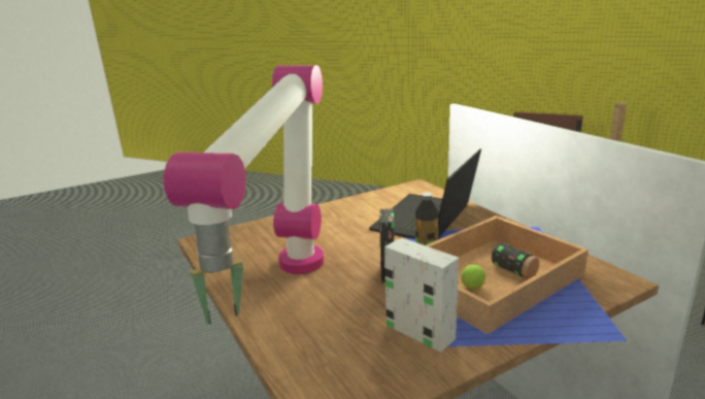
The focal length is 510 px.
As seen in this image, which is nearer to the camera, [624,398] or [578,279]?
[578,279]

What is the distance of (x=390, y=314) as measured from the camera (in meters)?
1.159

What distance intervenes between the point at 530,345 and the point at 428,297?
0.830ft

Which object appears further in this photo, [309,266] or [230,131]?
[309,266]

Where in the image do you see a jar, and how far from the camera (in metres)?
(514, 260), 1.329 metres

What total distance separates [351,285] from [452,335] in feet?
1.114

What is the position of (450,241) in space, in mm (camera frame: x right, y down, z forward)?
(277, 119, 1430)

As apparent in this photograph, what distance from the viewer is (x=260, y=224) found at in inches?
68.95

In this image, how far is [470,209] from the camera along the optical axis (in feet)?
5.868

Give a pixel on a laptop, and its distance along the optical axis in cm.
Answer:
[449,203], 156.7 cm

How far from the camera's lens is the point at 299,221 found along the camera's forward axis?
137.3cm

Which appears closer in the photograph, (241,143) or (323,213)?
(241,143)

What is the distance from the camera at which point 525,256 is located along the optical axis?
1.321 meters

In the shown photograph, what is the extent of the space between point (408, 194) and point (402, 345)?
2.907 feet

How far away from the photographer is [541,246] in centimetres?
142.6

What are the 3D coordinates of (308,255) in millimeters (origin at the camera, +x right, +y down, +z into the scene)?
(-123, 157, 1433)

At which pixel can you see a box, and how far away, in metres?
(422, 293), 1.067 metres

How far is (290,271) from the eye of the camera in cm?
141.7

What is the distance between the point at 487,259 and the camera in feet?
4.740

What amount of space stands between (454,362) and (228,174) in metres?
0.595
